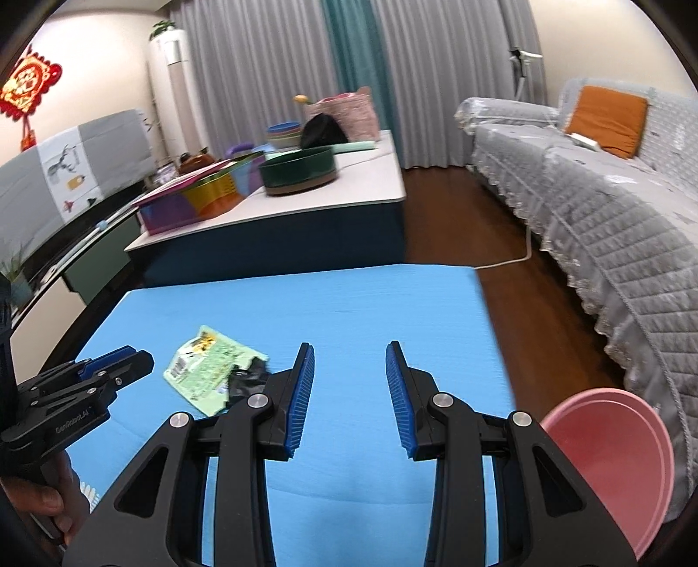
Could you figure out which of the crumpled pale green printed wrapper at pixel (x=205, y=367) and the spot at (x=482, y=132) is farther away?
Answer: The spot at (x=482, y=132)
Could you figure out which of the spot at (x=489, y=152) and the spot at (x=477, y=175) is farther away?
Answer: The spot at (x=477, y=175)
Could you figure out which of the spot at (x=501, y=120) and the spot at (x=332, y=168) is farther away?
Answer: The spot at (x=501, y=120)
